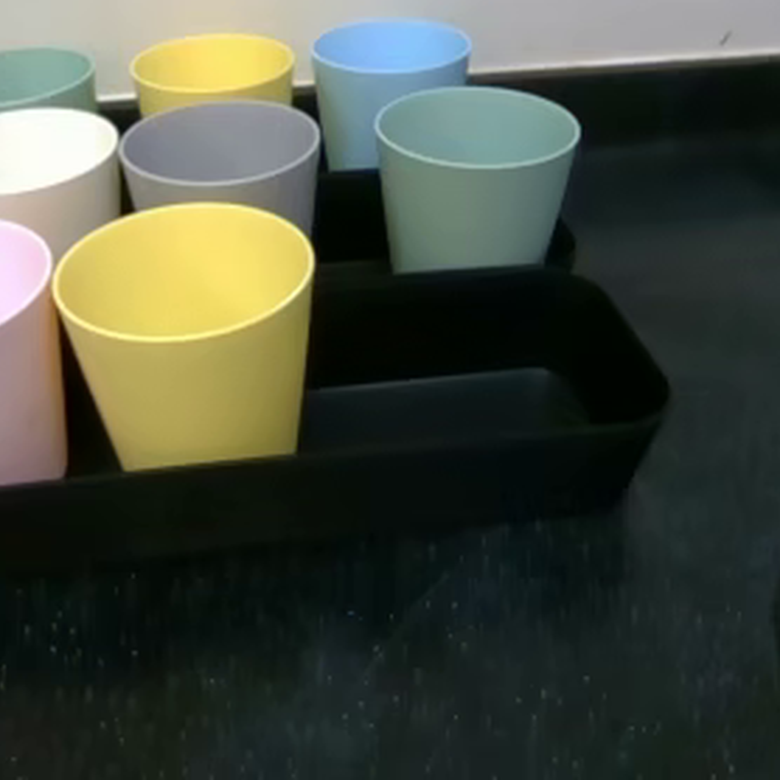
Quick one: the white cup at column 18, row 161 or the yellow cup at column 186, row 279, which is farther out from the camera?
the white cup
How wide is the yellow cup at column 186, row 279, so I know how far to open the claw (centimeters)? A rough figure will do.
6 cm
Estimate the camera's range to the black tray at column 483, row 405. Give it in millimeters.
334 mm
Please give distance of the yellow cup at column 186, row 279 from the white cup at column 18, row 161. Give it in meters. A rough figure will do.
0.11 m
